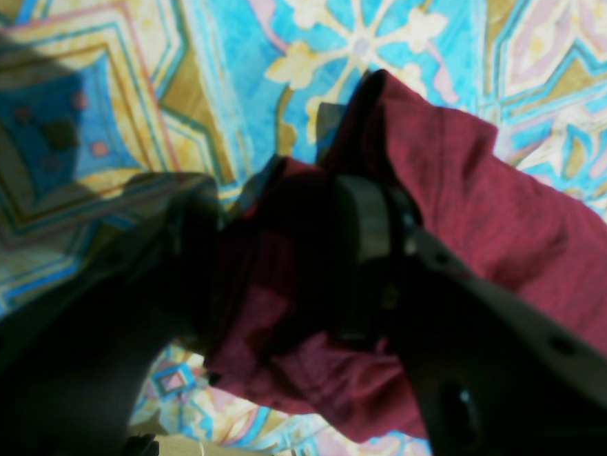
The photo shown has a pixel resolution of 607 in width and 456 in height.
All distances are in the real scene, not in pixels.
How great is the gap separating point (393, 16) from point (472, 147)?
0.160 feet

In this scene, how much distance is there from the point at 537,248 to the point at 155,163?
0.465ft

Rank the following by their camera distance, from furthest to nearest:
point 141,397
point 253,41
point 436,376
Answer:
1. point 141,397
2. point 253,41
3. point 436,376

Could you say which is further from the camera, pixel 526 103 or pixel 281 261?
pixel 526 103

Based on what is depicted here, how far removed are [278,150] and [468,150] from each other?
0.062 meters

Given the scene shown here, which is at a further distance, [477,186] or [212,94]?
[477,186]

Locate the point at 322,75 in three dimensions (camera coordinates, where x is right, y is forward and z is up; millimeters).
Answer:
(6, 115, 47)

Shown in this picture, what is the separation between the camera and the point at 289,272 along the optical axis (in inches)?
4.21

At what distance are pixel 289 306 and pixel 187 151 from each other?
0.054 meters

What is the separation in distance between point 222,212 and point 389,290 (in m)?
0.053

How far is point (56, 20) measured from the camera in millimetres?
88

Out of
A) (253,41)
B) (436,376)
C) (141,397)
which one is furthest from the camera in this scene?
(141,397)

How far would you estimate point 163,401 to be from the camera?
0.131m

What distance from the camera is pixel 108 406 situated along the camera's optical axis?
0.073m

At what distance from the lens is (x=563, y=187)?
16.7cm

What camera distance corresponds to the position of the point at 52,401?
59mm

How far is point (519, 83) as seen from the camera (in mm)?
143

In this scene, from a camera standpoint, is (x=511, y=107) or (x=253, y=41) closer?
(x=253, y=41)

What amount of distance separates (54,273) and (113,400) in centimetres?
5.1

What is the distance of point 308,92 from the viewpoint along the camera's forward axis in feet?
0.379

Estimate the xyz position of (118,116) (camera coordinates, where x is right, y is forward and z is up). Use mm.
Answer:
(-50, 99, 30)

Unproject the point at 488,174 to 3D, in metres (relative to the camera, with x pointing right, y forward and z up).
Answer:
(0.062, 0.129, 0.018)

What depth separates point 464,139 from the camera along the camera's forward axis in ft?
0.401
